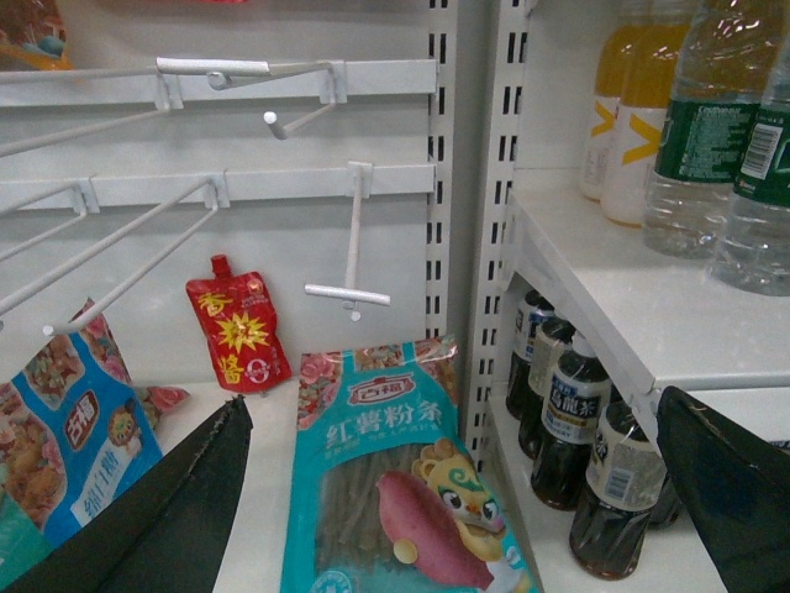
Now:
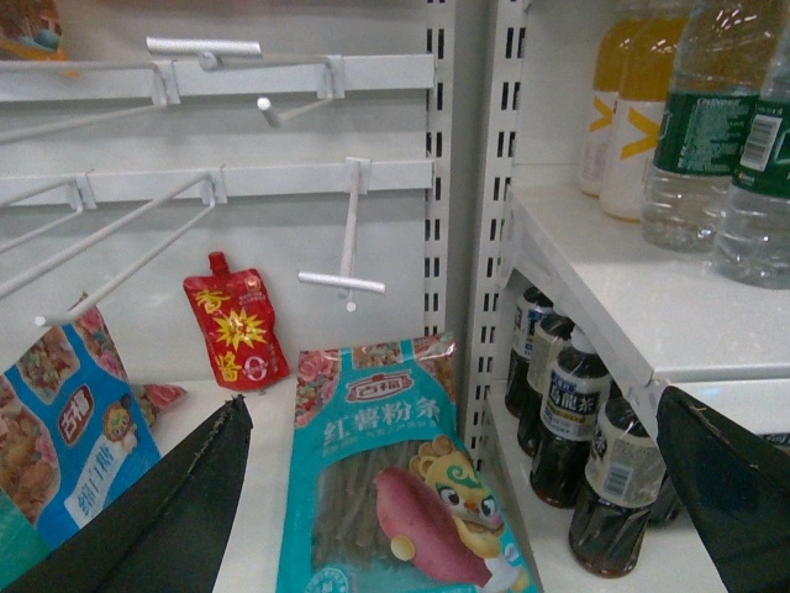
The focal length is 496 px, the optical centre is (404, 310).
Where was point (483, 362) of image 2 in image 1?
[484, 364]
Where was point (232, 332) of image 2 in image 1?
[235, 335]
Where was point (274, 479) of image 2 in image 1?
[277, 482]
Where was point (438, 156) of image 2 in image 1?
[440, 160]
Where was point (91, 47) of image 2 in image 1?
[94, 50]
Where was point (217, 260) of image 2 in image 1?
[220, 263]
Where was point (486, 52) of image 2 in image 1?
[488, 56]
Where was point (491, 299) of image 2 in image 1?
[493, 302]
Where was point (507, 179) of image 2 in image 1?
[509, 183]
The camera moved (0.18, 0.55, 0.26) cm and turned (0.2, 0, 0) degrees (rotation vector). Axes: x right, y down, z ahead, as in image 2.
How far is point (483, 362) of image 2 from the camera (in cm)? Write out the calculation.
In image 1: (484, 364)
Lens distortion: small
Without the rotation = (484, 364) rotated by (-0.2, 0, 0) degrees = (484, 366)
Disparity in y = 366 - 362 = 4 px, too small to triangulate
Depth: about 68.1 cm
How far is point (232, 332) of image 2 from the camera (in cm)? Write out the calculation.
In image 1: (235, 335)
Lens distortion: small
Without the rotation = (235, 335) rotated by (-0.2, 0, 0) degrees = (235, 337)
Disparity in y = 337 - 332 = 5 px, too small to triangulate
Depth: about 58.7 cm
